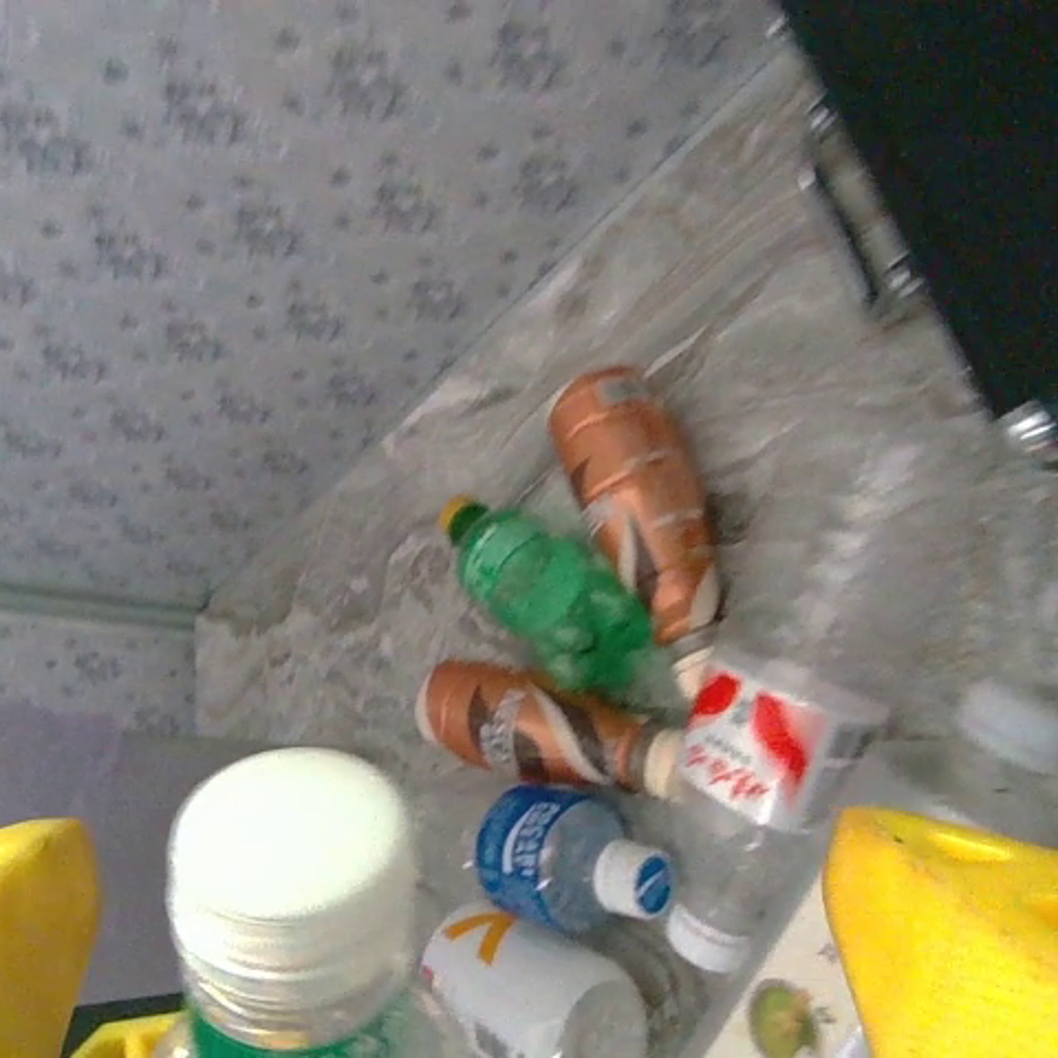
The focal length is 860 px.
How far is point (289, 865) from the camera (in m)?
0.13
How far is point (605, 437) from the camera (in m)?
0.41
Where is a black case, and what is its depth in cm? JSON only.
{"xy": [1001, 133], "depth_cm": 27.8}
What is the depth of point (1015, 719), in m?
0.27
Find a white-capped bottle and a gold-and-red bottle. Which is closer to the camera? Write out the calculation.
White-capped bottle: at (289, 891), depth: about 12.7 cm
Gold-and-red bottle: at (622, 450), depth: about 40.7 cm
Compare the depths: 12.7 < 40.7
Closer to the camera: white-capped bottle
